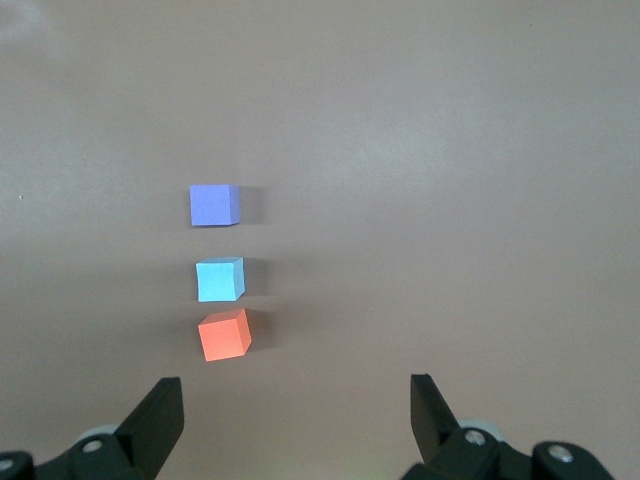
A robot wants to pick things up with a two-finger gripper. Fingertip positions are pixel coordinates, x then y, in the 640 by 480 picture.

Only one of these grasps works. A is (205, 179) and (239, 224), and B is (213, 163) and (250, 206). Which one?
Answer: A

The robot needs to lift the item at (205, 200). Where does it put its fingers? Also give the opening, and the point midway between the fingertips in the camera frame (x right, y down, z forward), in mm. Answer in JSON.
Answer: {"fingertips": [[189, 204], [244, 206]], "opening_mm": 88, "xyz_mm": [-167, -57, 609]}

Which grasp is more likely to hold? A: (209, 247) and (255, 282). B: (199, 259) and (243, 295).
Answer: B

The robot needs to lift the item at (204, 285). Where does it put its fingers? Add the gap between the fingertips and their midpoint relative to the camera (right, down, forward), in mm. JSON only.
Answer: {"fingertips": [[209, 302], [233, 254]], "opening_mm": 89, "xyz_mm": [-161, 59, 616]}

